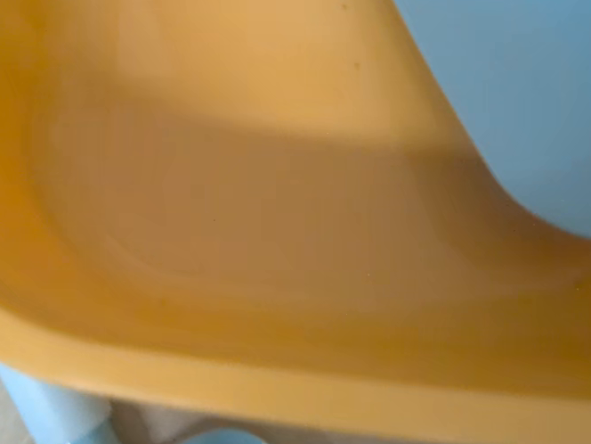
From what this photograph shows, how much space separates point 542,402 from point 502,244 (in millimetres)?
71

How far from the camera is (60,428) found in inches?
4.53

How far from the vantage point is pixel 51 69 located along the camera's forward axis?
13.5cm

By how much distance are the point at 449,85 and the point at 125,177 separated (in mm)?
70

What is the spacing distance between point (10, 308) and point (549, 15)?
0.385 feet

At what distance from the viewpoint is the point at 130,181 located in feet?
0.44

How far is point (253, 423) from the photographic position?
132 millimetres

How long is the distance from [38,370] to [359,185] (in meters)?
0.09

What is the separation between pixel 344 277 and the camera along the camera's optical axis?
136 mm

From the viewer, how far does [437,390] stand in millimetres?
72

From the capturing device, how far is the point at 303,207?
0.14m

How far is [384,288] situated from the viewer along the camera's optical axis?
0.14 metres

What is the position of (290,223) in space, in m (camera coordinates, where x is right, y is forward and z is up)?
(-0.002, 0.138, -0.001)

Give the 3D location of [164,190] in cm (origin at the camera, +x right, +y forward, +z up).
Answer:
(-3.1, 13.6, 0.7)

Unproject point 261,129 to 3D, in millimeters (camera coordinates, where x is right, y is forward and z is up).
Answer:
(-9, 141, 19)

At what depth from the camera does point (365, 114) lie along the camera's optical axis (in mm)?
144
